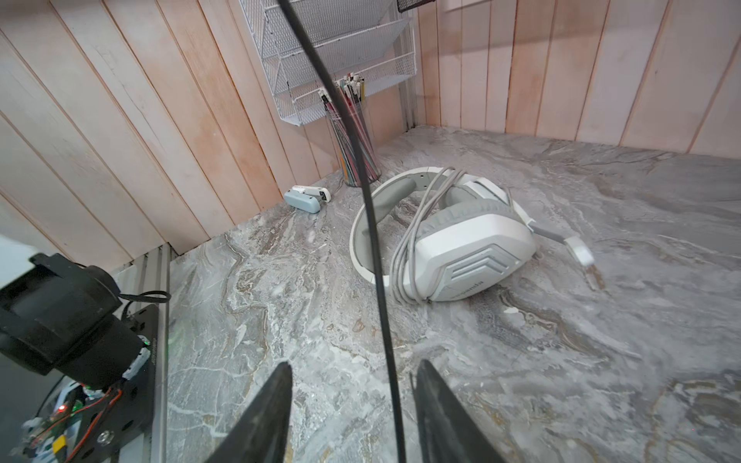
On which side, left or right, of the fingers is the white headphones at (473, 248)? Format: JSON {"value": "right"}
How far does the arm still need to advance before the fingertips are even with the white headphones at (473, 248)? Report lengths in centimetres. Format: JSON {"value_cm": 11.6}
